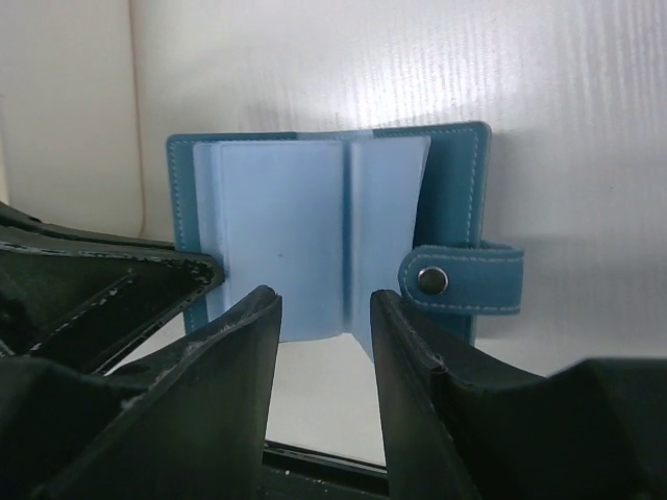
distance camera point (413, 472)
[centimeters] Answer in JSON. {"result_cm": 8}
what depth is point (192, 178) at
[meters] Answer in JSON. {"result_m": 0.16}
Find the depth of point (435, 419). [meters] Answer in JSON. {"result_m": 0.06}
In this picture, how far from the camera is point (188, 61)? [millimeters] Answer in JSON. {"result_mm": 228}
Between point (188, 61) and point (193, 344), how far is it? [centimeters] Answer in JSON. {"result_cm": 19}
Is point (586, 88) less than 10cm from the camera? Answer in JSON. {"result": false}
